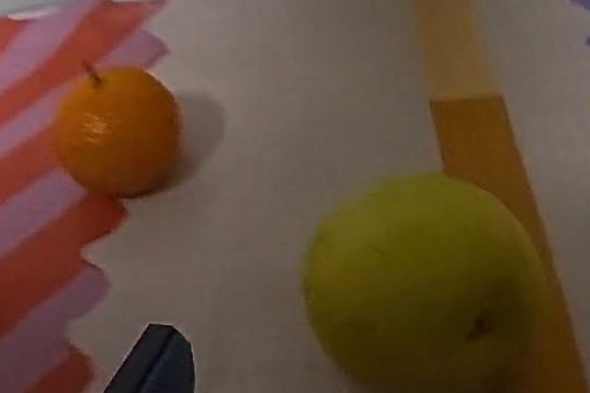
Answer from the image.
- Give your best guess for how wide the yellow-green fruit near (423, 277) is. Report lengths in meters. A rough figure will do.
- Approximately 0.05 m
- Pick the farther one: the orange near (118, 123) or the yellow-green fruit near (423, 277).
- The orange
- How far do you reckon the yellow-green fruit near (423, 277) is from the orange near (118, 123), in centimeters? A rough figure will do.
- Approximately 11 cm
